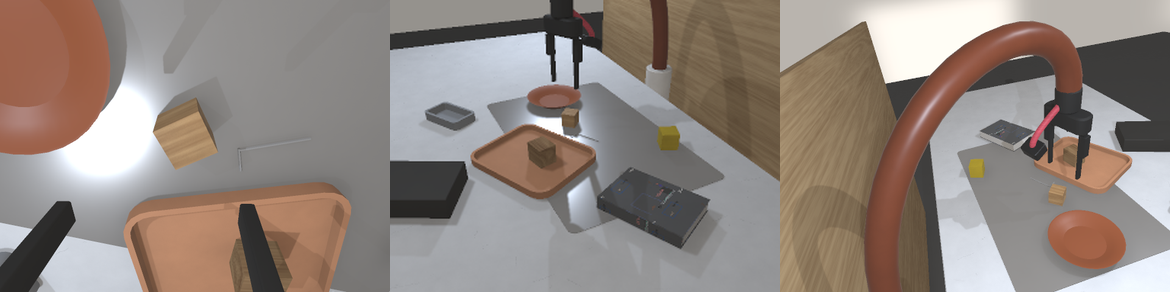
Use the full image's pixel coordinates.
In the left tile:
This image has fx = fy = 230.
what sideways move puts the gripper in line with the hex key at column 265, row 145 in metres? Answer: right by 0.085 m
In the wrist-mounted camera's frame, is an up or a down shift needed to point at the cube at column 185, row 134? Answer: up
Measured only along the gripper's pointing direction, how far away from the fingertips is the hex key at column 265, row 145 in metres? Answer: 0.113 m
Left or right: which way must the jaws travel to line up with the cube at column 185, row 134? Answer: right
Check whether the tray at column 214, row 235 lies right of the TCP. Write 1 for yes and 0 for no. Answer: 1
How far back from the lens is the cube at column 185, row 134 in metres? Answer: 0.171 m
